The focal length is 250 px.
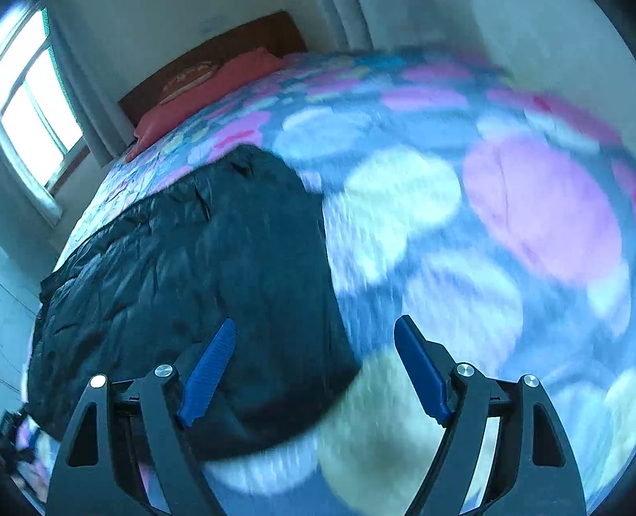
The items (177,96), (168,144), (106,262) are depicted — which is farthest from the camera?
(177,96)

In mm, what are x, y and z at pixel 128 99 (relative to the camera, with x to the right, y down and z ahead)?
(-1223, -1026, 1015)

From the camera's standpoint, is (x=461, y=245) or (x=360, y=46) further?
(x=360, y=46)

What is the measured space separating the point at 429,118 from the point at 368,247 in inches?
7.93

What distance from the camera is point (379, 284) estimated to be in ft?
0.512

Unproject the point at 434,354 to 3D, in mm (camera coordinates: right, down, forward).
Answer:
(42, 35, 78)

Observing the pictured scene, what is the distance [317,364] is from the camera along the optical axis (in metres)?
0.134

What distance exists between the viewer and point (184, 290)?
0.190 metres

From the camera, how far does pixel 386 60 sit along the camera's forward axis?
19.63 inches

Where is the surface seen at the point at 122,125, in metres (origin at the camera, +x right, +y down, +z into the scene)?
(-1.252, -0.845, 1.066)

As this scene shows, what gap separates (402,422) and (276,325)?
0.313 ft

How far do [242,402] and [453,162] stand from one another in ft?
0.813

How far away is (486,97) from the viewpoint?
24.9 cm

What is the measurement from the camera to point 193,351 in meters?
0.082

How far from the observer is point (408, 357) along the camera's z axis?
0.297ft

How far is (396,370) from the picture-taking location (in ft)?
0.403

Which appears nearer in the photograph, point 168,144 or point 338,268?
point 338,268

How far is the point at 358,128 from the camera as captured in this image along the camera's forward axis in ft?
0.911

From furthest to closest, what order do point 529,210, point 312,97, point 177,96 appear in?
point 177,96 → point 312,97 → point 529,210

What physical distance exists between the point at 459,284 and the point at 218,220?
0.688ft

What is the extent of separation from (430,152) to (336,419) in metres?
0.232

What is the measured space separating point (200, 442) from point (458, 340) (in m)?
0.168

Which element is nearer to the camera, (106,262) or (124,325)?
(124,325)
